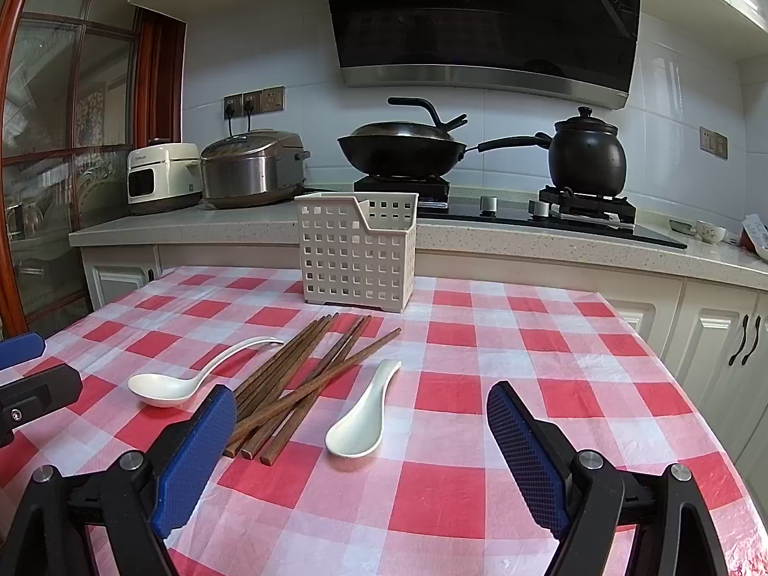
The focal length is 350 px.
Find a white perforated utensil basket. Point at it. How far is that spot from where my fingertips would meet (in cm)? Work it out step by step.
Where the fingertips would meet: at (365, 392), depth ~ 12.9 cm
White perforated utensil basket: at (355, 237), depth ~ 43.6 cm
Ahead = object depth - fingertip depth = 43.6 - 12.9 = 30.7 cm
Right of the fingertips ~ -1.0 cm
Down from the fingertips ~ -11.1 cm
Distance = sqrt(ahead**2 + right**2 + down**2) = sqrt(30.7**2 + (-1.0)**2 + (-11.1)**2) = 32.7 cm
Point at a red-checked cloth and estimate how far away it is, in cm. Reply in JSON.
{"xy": [415, 550], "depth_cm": 15.3}
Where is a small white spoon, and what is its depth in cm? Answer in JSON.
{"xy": [163, 391], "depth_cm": 26.6}
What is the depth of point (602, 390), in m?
0.269
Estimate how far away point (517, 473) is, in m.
0.087
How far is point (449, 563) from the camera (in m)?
0.142
